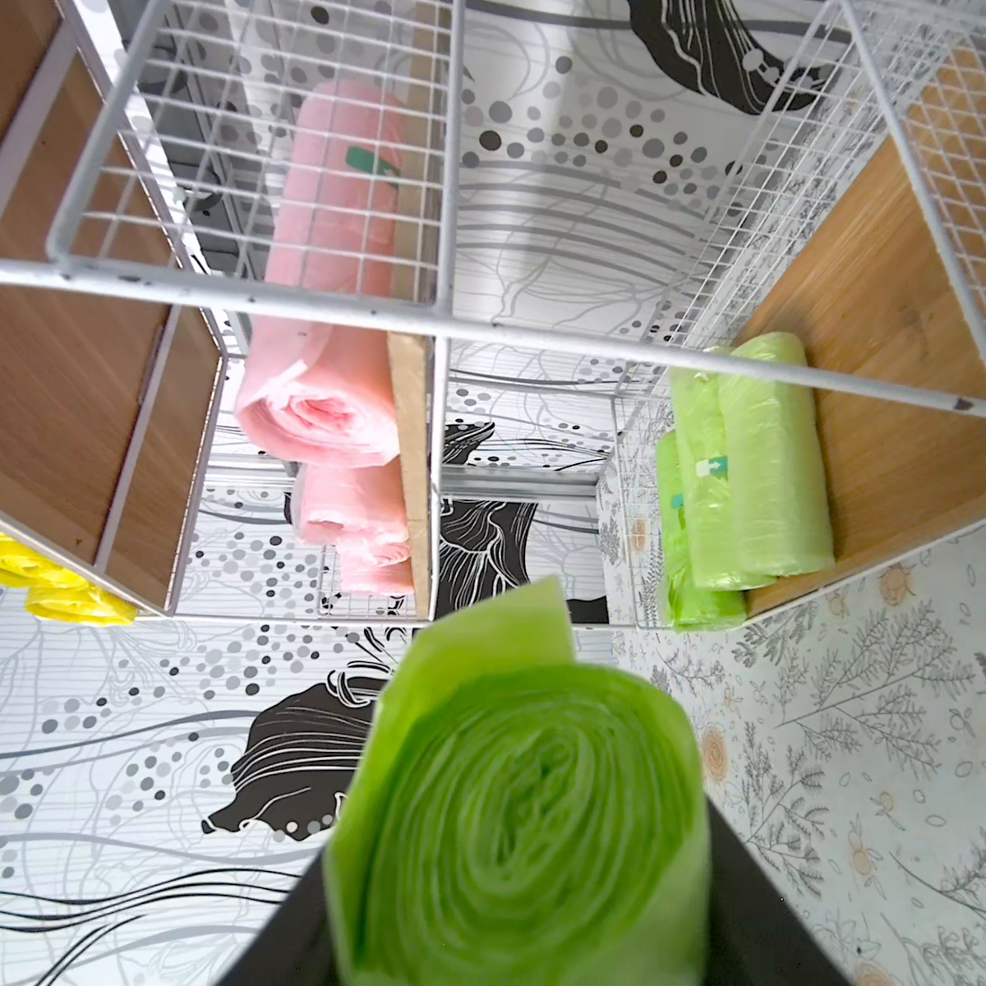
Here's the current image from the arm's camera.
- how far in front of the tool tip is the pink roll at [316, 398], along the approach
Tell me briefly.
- 10.8 cm ahead.
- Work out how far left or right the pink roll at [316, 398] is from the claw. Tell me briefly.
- Just about 7.0 cm left.
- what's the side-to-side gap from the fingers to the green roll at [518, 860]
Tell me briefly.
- Roughly 0.2 cm left.
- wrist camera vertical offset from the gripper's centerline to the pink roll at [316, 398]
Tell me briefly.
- 3.4 cm up in the tool frame.
